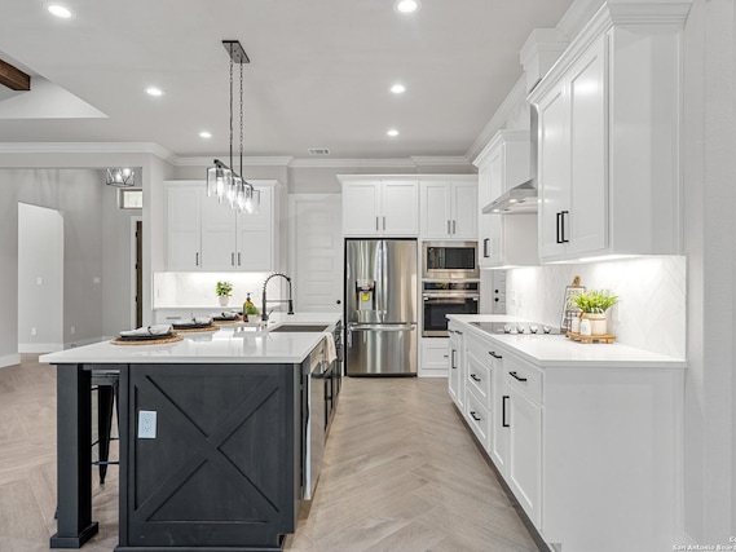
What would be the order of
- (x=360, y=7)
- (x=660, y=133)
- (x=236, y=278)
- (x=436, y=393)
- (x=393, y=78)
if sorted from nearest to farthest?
(x=660, y=133), (x=360, y=7), (x=393, y=78), (x=436, y=393), (x=236, y=278)

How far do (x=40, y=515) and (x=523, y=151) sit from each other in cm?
381

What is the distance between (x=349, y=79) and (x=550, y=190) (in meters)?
2.13

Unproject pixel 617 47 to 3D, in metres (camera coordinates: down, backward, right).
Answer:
(-0.97, -2.06, 1.05)

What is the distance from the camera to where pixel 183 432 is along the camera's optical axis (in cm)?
220

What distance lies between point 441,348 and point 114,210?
624 cm

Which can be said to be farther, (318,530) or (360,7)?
(360,7)

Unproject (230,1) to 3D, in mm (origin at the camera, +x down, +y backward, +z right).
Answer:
(-1643, -2927, -821)

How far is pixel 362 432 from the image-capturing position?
392cm

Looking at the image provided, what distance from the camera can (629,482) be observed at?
79.5 inches

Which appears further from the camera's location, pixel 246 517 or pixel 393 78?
pixel 393 78

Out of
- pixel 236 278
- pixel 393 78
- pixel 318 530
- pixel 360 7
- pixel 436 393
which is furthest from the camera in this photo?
pixel 236 278

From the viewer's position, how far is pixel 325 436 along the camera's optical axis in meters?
3.37

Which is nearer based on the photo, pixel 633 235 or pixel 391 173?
pixel 633 235

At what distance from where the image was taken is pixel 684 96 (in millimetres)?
2022

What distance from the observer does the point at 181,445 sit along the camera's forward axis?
220cm

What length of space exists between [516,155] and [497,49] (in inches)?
30.4

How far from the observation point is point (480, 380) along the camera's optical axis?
3.32 m

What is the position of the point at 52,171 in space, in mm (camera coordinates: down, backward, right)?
(-1603, -7488, -4830)

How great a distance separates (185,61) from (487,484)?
3.67 metres

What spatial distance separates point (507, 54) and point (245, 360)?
2.94 m

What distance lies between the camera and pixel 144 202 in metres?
6.10

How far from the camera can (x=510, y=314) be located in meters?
4.77
